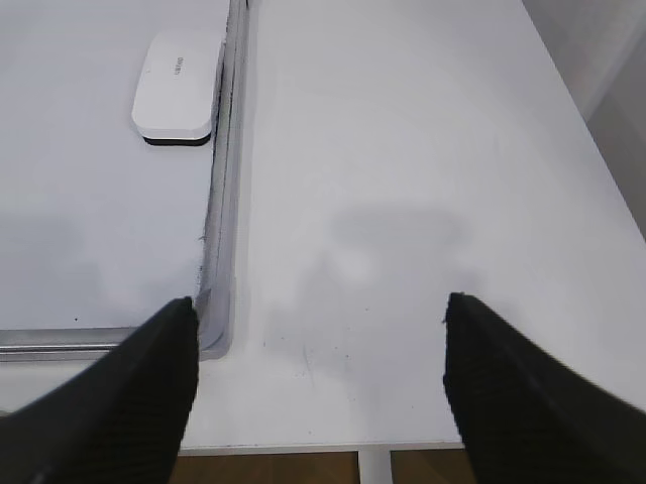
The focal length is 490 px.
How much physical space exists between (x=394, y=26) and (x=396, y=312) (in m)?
0.325

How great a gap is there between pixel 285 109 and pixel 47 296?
0.765ft

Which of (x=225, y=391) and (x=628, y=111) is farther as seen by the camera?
(x=628, y=111)

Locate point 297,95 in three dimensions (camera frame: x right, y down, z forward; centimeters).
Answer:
(-2.5, -11.5, 44.3)

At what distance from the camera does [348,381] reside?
0.295 metres

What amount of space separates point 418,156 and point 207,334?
0.221 metres

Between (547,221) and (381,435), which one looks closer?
(381,435)

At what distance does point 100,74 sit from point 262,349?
29.8cm

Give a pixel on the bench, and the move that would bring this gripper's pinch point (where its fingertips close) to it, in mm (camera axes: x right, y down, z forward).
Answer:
(404, 151), offset (66, -85, 288)

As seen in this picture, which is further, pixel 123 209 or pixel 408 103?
pixel 408 103

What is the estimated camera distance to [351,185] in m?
0.384

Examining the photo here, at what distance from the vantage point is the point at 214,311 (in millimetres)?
298

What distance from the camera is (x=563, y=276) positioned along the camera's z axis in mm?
346

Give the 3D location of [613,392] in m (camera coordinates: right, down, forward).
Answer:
(0.173, 0.102, 0.300)

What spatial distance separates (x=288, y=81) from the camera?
0.453m

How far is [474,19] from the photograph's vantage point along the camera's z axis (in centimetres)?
53.1

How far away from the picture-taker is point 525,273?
346 millimetres

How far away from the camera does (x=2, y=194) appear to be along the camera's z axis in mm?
357
